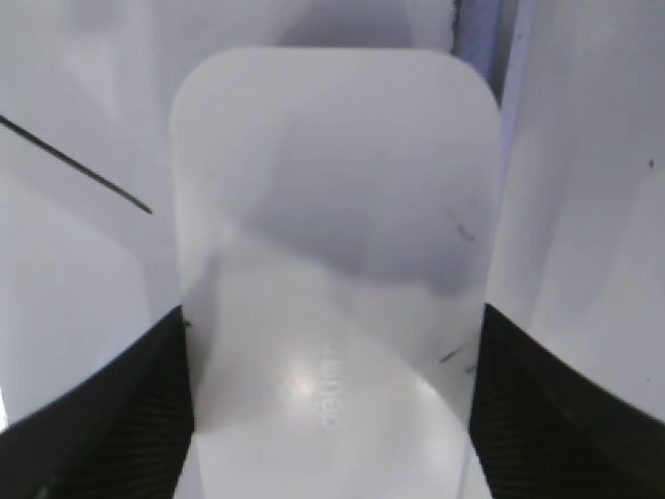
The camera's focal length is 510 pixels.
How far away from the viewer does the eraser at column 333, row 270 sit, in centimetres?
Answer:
10
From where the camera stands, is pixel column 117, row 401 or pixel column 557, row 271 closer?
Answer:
pixel column 117, row 401
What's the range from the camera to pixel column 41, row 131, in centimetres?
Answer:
13
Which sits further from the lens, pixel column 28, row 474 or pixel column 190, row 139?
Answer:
pixel column 190, row 139
